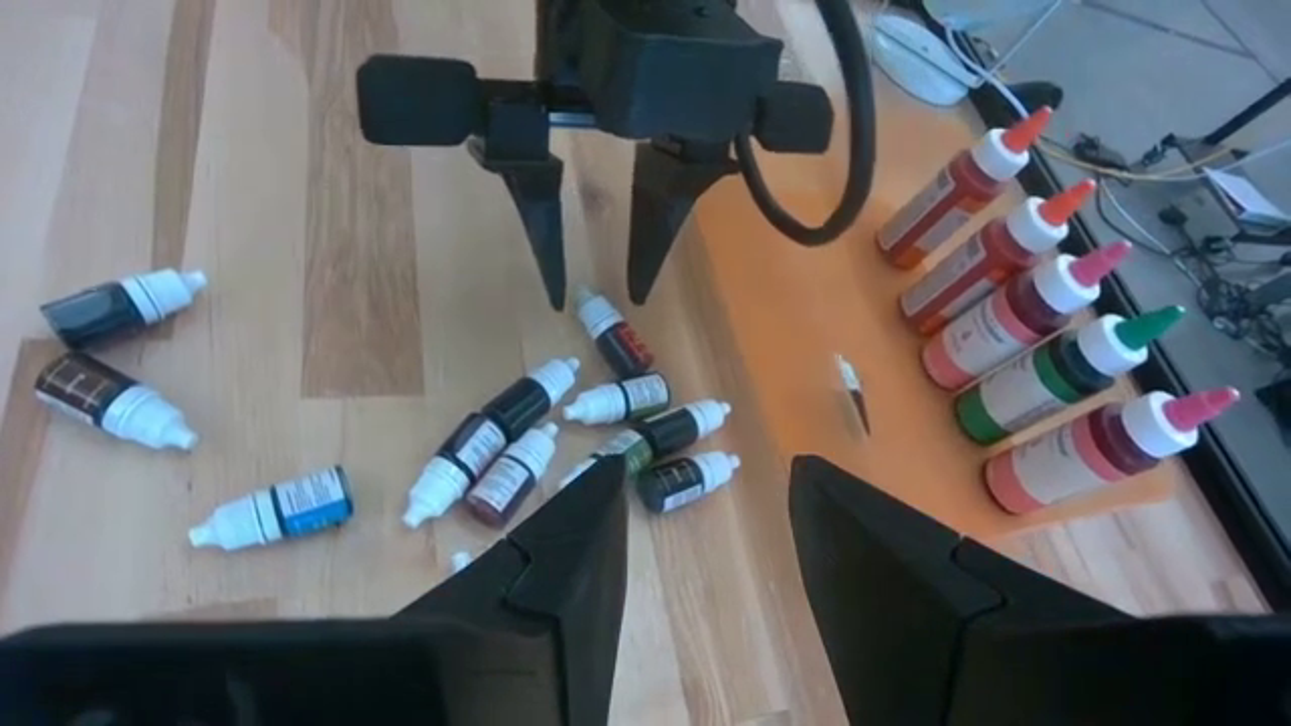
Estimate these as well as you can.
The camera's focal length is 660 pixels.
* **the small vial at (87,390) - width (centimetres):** 2
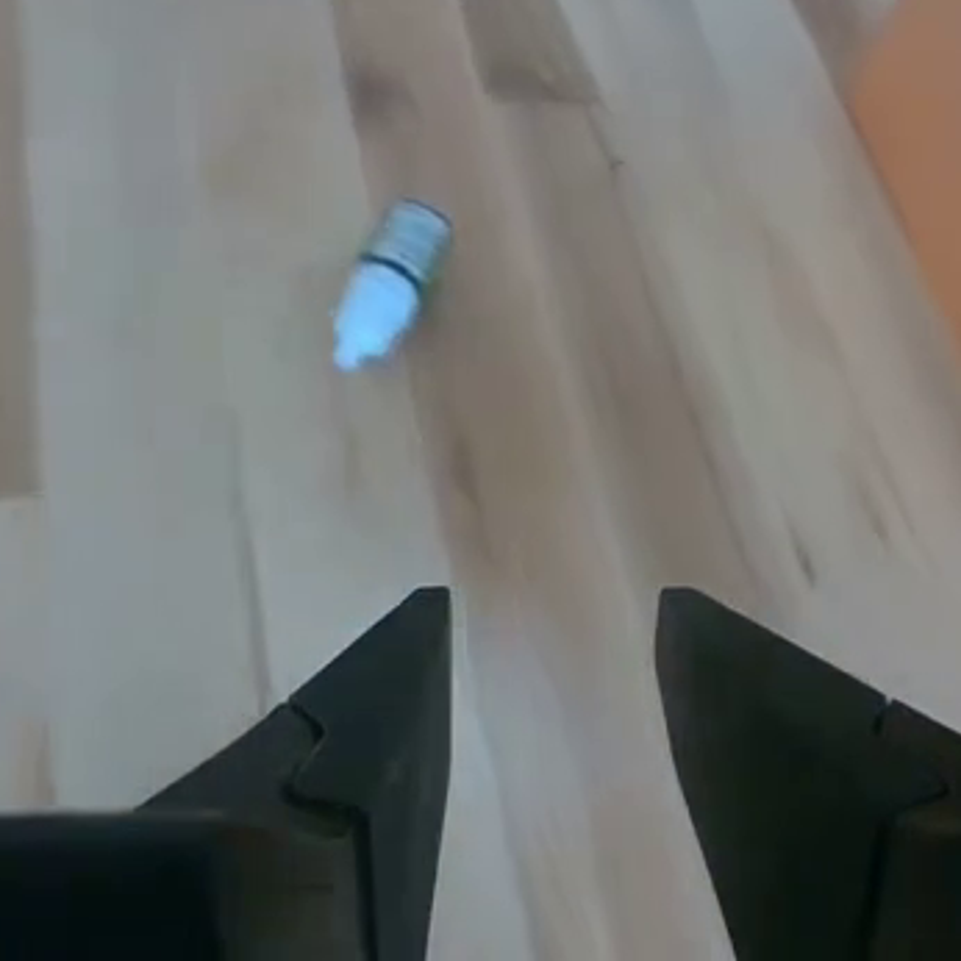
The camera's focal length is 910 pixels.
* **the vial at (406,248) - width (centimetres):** 2
